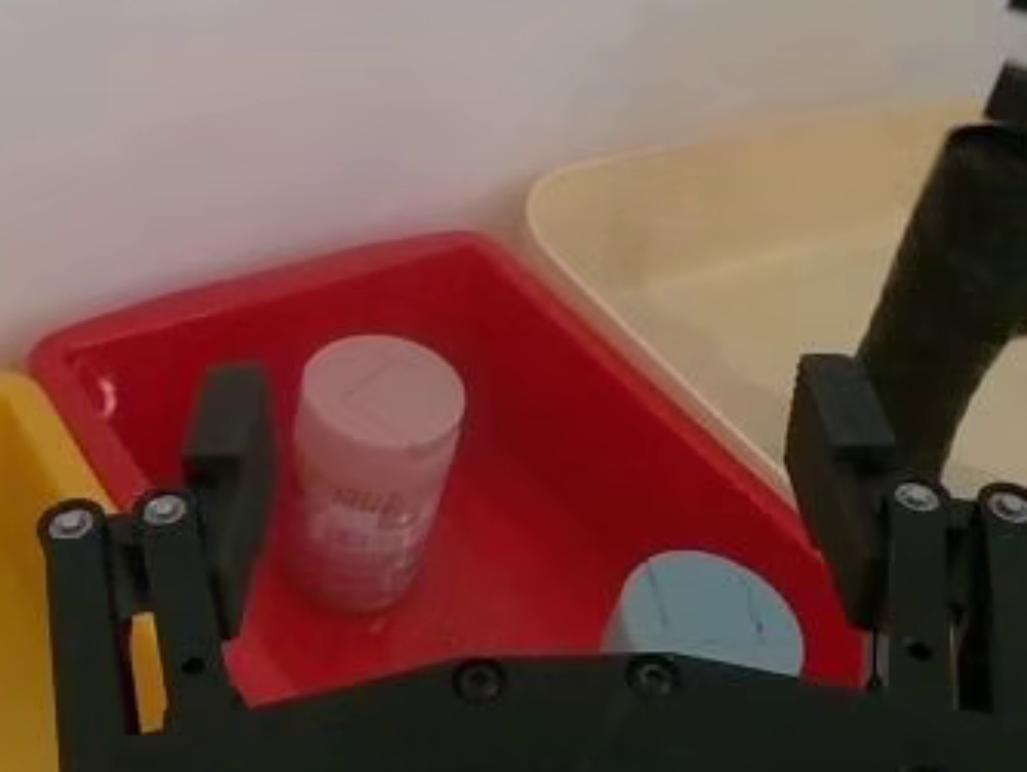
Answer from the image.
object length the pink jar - 9 cm
